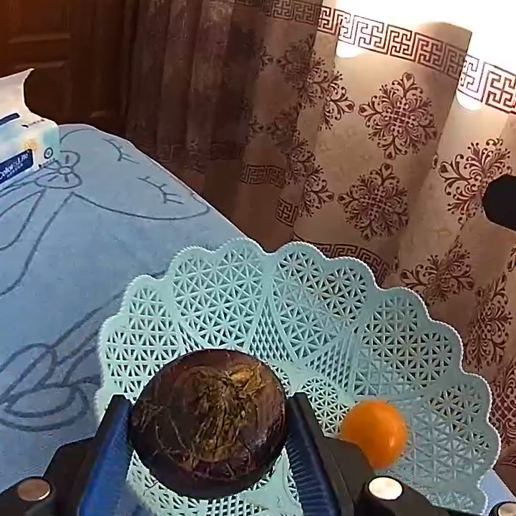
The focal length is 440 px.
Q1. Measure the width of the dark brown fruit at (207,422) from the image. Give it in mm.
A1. 41 mm

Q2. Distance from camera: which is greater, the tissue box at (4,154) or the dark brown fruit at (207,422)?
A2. The tissue box

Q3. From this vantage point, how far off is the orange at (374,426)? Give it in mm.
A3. 213 mm

